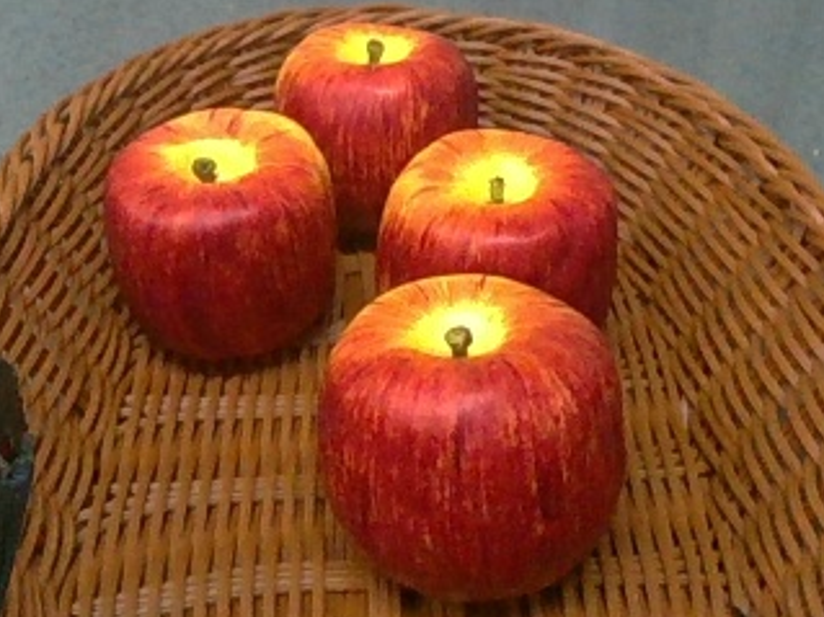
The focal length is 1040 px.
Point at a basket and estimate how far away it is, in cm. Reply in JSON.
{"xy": [195, 613], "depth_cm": 23.9}
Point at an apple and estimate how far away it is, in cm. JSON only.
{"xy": [468, 406], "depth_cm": 21.2}
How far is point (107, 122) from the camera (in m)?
0.345
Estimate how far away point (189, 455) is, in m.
0.281
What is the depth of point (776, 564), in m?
0.239
